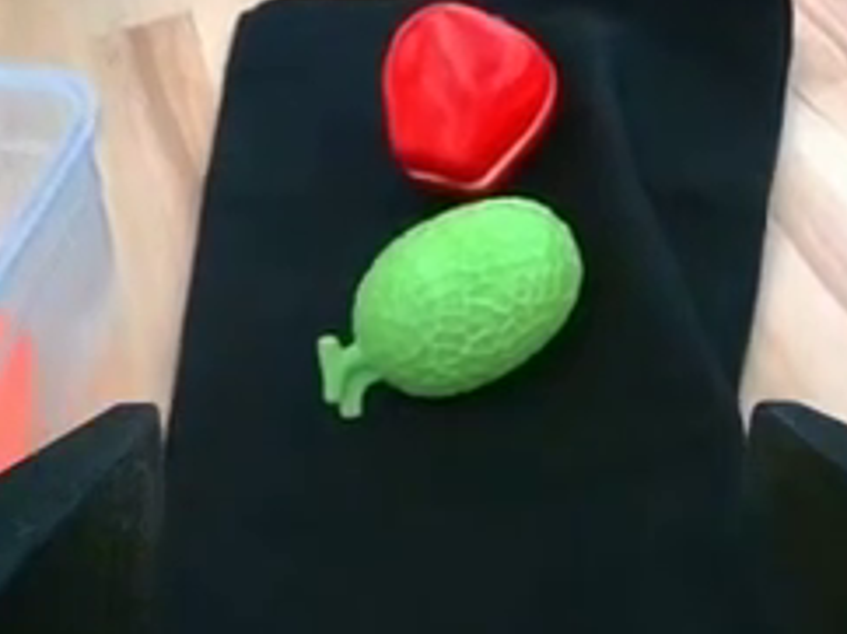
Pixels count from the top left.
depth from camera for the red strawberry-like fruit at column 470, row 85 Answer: 36.6 centimetres
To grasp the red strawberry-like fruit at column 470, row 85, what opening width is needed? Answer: 5.5 centimetres
